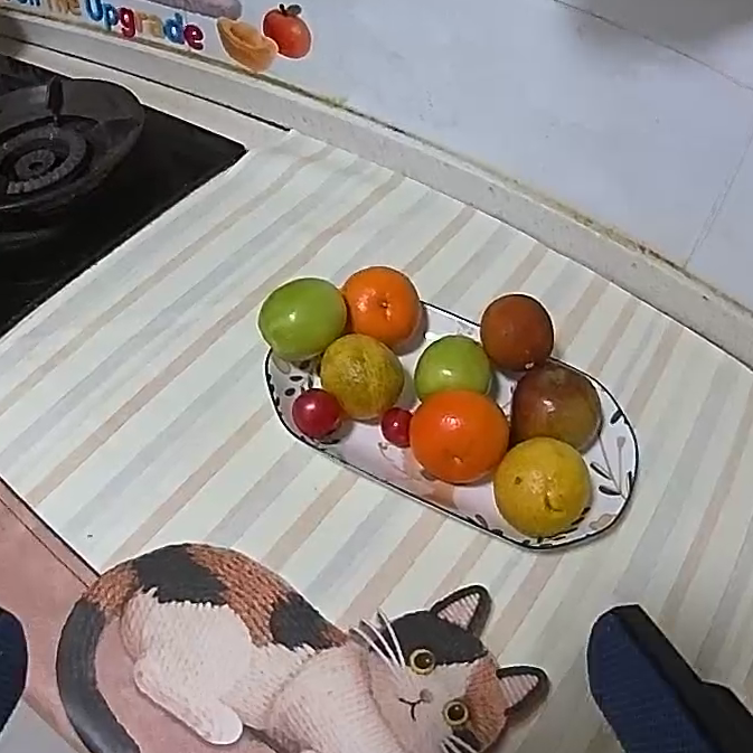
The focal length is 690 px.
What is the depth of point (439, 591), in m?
0.423
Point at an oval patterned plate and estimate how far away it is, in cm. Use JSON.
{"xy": [357, 443], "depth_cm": 47.4}
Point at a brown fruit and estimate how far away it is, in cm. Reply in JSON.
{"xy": [513, 328], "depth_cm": 45.5}
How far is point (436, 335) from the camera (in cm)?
51.8
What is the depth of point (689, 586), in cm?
41.7
